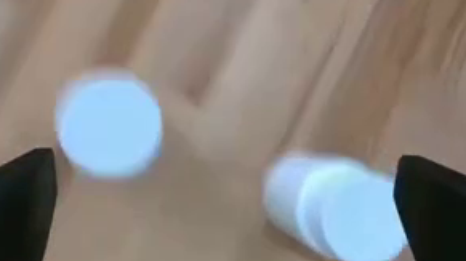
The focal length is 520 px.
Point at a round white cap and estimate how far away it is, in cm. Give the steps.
Pixel: (108, 109)
Opposite edges: (56, 124), (160, 124)
Size in the image = 160 - 56 = 104 px
Real size ≈ 3.6 cm
Distance = focal length × real size / size in the image = 520 × 3.6 / 104 = 18.0 cm
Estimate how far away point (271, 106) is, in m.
0.263
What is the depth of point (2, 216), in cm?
8.1
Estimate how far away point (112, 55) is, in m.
0.252
